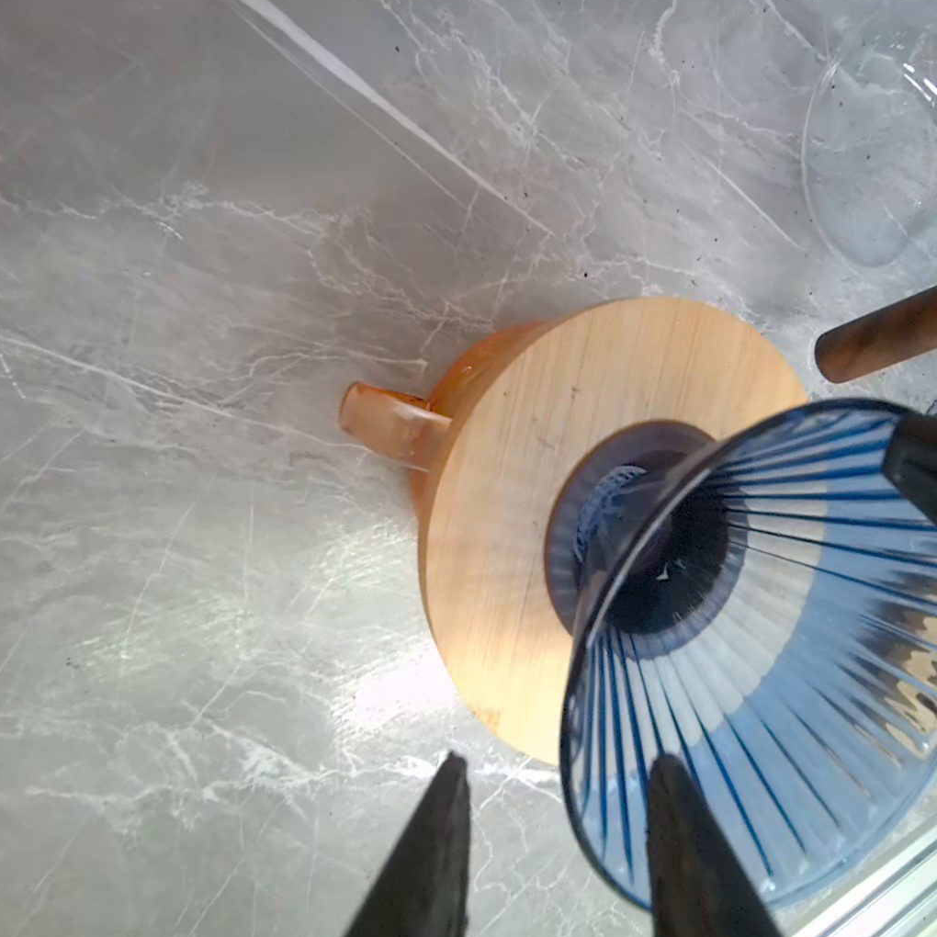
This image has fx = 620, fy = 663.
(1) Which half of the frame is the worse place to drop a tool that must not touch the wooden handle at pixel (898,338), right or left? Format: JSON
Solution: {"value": "right"}
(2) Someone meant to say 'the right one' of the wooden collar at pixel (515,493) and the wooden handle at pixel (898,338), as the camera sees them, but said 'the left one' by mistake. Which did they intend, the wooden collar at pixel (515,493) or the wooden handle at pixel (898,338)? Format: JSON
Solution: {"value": "the wooden handle"}
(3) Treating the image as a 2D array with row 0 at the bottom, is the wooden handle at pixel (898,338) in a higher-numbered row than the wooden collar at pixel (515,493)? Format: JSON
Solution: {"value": "yes"}
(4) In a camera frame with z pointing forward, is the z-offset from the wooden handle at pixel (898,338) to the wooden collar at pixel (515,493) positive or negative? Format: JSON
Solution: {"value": "negative"}
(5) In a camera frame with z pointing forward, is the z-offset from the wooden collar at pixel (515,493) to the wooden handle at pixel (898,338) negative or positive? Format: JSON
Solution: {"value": "positive"}
